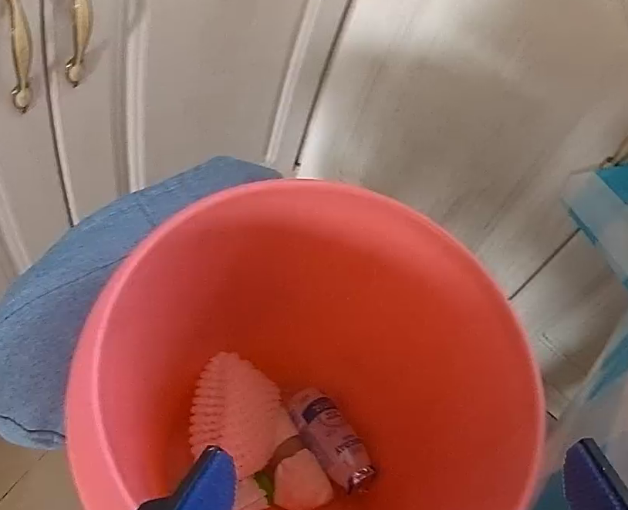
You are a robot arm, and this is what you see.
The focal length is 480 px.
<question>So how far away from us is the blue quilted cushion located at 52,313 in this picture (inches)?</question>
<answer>That's 8.9 in.</answer>
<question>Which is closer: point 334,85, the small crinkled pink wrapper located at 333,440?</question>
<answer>The small crinkled pink wrapper located at 333,440 is in front.</answer>
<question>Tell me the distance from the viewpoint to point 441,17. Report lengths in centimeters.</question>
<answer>Somewhere near 51.3 cm.</answer>
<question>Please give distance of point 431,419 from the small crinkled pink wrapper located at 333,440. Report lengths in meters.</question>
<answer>Approximately 0.107 m.</answer>
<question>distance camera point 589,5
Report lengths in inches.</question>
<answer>Somewhere near 15.3 in.</answer>
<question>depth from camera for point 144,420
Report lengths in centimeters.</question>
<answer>Roughly 26.9 cm from the viewpoint.</answer>
